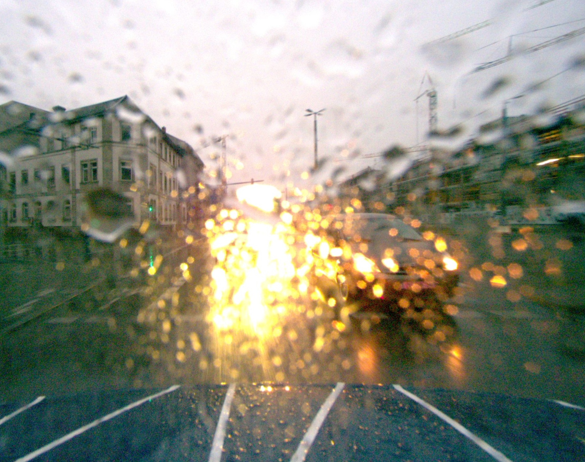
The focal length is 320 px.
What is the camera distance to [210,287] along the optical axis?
7813mm

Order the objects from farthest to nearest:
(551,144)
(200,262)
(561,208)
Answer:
(551,144) → (561,208) → (200,262)

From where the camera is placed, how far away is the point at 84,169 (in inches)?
1149

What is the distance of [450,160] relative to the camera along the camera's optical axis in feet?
261

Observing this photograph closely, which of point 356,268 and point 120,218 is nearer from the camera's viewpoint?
point 356,268

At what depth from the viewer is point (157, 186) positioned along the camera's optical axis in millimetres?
33597

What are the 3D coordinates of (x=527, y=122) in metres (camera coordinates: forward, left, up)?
(63.99, -39.51, 18.93)

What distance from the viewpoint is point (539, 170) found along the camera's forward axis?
57.4m

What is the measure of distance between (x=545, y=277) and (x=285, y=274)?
588cm

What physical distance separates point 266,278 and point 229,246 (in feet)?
11.4

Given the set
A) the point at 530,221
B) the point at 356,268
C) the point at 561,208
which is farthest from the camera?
the point at 530,221

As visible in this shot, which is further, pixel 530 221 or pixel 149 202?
pixel 530 221

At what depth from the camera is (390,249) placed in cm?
620

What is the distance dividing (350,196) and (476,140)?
47.3m

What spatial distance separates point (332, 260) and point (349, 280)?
0.45 meters

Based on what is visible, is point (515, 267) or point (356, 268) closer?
point (356, 268)

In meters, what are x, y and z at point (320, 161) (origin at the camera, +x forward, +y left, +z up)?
(32.92, -2.44, 6.97)

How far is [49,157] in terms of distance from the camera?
3073 centimetres

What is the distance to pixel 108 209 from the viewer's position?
2808 cm

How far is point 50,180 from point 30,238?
265 inches

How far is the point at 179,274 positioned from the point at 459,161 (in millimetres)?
88900

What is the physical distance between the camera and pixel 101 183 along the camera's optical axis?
92.9 ft

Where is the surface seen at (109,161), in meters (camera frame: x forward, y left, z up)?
(27.96, 17.79, 6.76)
